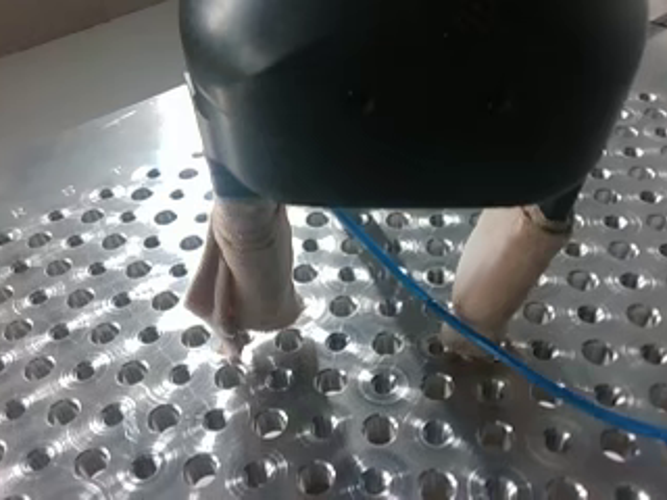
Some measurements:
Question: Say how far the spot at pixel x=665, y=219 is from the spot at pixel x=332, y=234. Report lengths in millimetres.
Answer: 111

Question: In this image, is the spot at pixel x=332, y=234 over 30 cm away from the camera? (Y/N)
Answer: N

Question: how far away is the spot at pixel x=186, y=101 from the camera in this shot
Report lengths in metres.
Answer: 0.303

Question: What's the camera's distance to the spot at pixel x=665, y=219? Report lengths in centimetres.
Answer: 20.9

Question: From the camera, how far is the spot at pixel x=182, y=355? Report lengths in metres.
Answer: 0.183

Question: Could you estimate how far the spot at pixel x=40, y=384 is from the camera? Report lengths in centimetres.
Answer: 17.9

